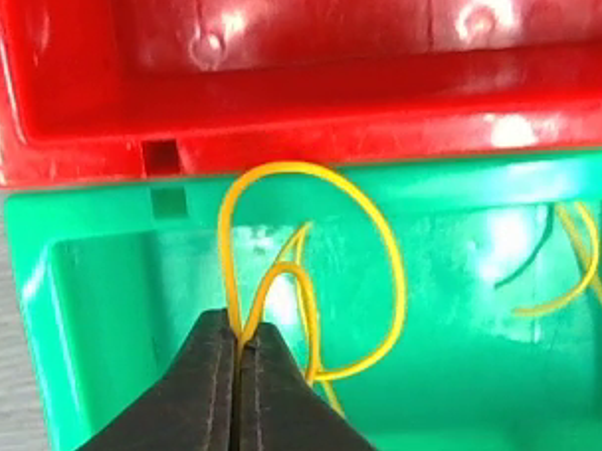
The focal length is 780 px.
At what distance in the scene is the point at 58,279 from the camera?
6.24 inches

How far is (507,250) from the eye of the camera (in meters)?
0.234

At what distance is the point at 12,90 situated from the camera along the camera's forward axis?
142 mm

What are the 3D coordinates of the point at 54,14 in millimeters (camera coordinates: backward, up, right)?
(-163, 45, -53)

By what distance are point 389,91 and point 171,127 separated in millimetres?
47

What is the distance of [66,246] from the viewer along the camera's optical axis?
6.25 inches

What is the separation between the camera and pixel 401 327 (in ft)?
0.784

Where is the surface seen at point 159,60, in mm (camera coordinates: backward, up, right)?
(-214, 46, -39)

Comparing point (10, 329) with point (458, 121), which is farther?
point (10, 329)

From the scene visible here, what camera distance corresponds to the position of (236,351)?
124 millimetres

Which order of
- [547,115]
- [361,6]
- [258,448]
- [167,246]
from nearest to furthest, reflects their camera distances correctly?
[258,448]
[547,115]
[361,6]
[167,246]

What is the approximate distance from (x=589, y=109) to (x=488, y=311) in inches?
4.16

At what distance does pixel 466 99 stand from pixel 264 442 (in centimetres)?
9.0

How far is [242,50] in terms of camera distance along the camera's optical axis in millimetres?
214

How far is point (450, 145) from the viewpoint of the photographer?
148mm

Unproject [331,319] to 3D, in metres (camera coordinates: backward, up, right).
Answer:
(-0.241, -0.029, 0.009)

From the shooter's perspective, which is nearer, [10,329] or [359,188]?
[359,188]

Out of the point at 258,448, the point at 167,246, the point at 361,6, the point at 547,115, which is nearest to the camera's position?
the point at 258,448

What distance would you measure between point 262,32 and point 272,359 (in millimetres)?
119

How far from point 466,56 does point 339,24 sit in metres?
0.035

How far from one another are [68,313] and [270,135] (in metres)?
0.058

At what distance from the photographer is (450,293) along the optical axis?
239 millimetres

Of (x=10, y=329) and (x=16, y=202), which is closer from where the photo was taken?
(x=16, y=202)
